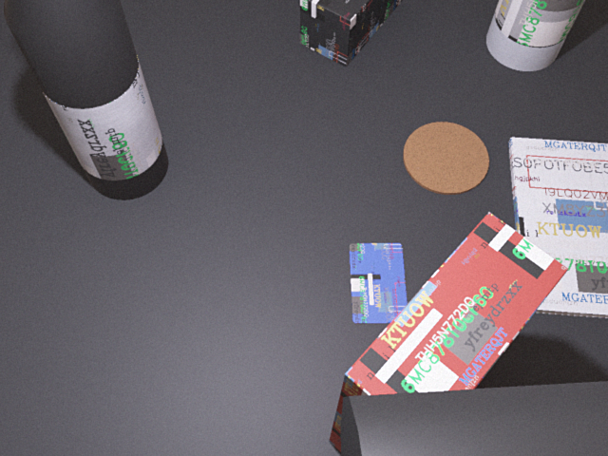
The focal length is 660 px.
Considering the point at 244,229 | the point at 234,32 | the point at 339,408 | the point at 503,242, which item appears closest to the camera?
the point at 503,242

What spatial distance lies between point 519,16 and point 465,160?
171 millimetres

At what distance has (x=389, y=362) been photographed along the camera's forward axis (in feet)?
1.297

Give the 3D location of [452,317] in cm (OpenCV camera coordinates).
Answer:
(9.2, 5.6, 40.9)

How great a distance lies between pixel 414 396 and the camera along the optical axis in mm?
216

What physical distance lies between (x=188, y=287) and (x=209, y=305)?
0.095ft

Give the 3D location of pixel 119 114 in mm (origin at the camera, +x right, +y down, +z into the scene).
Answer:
(-164, -101, 586)

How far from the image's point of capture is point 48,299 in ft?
2.127

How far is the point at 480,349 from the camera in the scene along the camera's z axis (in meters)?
0.400

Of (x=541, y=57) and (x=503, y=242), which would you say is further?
(x=541, y=57)

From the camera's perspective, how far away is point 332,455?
583 mm

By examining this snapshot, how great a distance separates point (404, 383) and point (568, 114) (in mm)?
498

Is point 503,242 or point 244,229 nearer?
point 503,242

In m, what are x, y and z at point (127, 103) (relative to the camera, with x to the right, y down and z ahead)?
(-0.156, -0.111, 0.584)

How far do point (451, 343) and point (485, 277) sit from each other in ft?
0.167

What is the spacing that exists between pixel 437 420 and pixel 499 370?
45.1 cm

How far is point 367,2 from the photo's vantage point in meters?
0.738

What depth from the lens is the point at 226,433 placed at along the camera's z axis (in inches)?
23.25

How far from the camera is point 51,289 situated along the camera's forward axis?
0.654 m

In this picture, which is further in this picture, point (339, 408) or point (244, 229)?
point (244, 229)

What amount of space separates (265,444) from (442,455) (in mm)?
425

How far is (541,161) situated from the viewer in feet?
2.359

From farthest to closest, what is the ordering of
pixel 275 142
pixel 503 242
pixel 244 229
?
1. pixel 275 142
2. pixel 244 229
3. pixel 503 242
